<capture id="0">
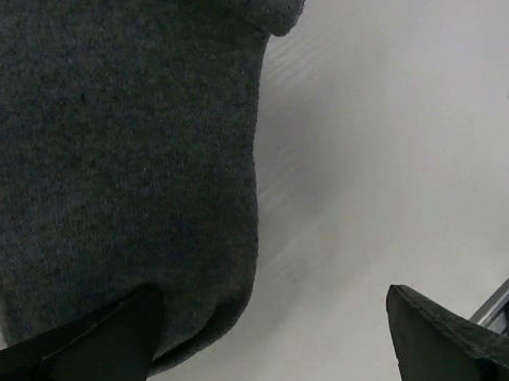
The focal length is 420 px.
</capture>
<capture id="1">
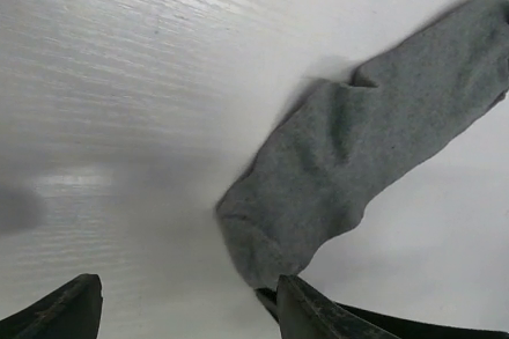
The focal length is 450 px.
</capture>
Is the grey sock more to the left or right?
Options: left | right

right

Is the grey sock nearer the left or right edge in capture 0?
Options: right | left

left

